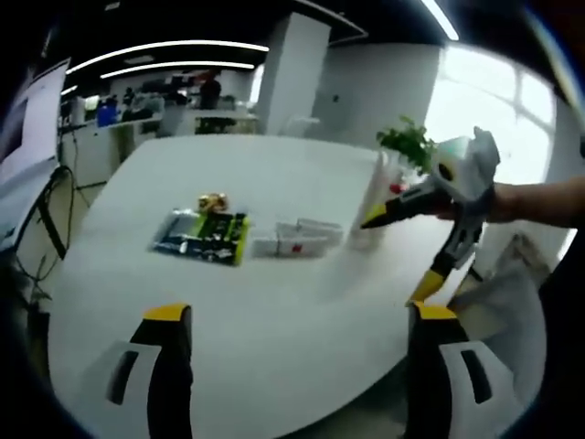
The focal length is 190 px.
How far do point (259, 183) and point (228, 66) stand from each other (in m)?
5.341

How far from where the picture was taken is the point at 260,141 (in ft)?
3.157

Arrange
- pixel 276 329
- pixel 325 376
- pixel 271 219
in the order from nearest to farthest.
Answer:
pixel 325 376 < pixel 276 329 < pixel 271 219

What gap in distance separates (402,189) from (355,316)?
0.740 ft

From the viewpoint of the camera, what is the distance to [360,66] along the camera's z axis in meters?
2.467

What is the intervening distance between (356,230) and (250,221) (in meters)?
0.193

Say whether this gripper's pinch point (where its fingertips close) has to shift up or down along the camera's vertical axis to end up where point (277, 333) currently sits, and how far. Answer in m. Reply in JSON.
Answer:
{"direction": "down", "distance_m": 0.080}

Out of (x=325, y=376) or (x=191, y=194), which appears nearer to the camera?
(x=325, y=376)

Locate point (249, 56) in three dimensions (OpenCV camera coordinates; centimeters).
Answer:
(-128.2, -436.9, 375.4)

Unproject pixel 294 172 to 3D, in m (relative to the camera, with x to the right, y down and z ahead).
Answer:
(-0.006, -0.153, 0.631)

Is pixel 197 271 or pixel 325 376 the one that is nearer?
pixel 325 376

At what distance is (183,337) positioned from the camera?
0.219 feet

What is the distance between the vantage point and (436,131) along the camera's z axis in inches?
73.12

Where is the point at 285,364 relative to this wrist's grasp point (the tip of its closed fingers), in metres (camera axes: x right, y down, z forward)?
(-0.009, 0.103, 0.038)

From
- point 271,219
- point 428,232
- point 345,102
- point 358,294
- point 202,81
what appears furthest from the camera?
point 202,81

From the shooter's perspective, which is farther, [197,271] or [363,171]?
[363,171]

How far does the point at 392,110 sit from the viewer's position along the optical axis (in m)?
2.305

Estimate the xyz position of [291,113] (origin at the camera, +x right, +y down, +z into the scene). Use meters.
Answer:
(-0.089, -1.652, 2.755)

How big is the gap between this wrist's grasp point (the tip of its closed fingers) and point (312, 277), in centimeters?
15.9

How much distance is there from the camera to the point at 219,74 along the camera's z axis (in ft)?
12.207

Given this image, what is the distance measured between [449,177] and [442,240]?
1.412 ft

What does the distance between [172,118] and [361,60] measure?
309.7cm

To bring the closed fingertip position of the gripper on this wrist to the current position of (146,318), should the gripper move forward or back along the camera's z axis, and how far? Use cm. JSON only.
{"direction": "back", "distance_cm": 6.2}

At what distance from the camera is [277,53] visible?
83.65 inches

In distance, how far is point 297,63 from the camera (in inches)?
88.25

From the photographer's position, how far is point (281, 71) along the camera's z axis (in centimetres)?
223.7

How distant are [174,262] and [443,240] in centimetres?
66.2
